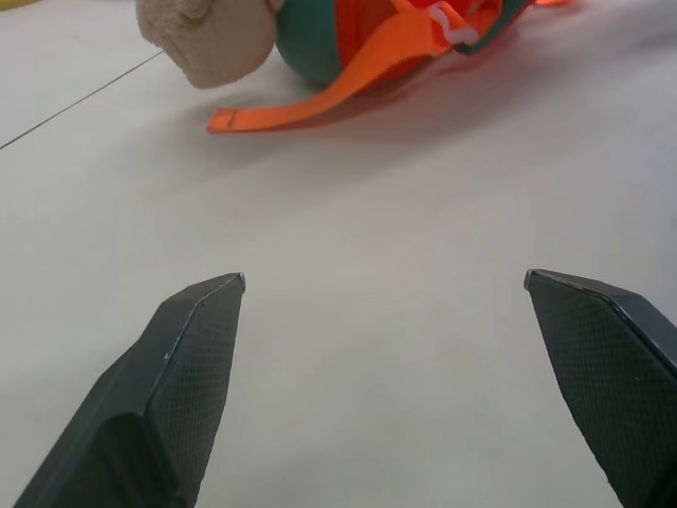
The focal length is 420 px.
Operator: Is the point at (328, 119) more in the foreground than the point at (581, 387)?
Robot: No
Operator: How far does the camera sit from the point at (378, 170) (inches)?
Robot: Approx. 8.4 inches
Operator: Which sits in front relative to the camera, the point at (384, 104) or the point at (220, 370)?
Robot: The point at (220, 370)
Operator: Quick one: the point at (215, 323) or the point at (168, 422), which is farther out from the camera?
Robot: The point at (215, 323)
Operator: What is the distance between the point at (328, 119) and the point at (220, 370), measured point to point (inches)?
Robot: Approx. 7.5 inches
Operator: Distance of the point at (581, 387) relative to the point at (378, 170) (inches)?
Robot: Approx. 6.0 inches
